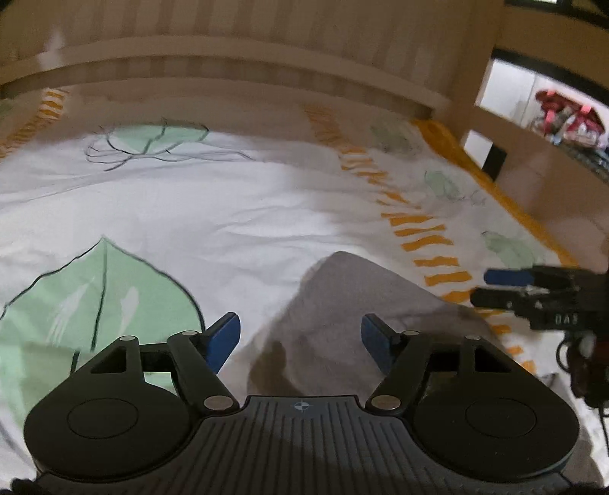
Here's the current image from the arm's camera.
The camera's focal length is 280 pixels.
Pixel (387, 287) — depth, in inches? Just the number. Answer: 10.9
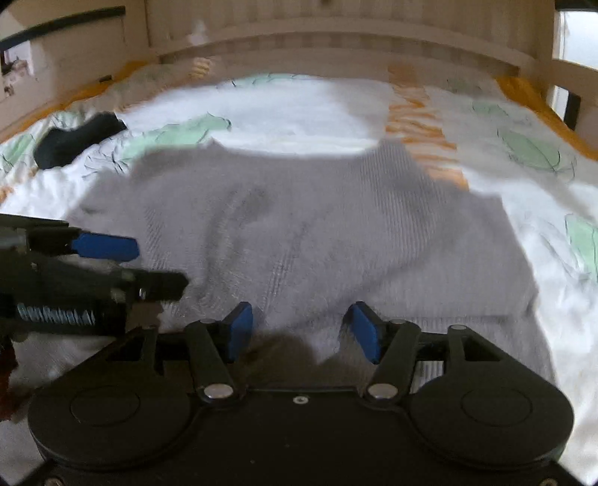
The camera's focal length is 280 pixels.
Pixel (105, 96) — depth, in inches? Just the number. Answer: 28.6
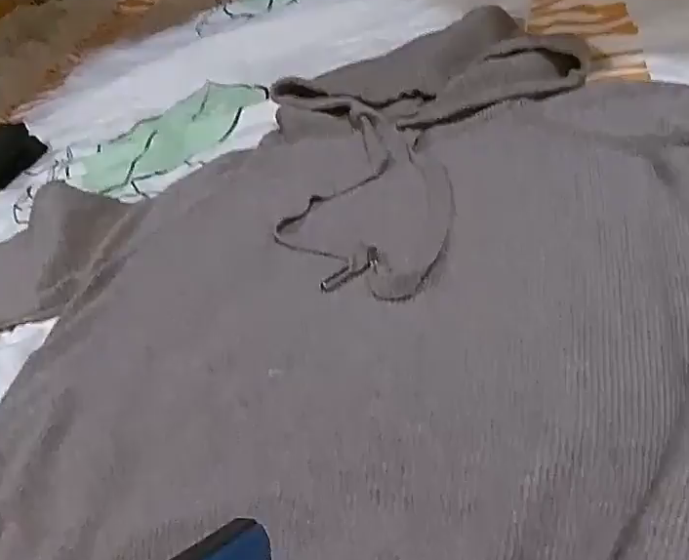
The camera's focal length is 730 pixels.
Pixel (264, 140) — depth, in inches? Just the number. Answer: 23.1
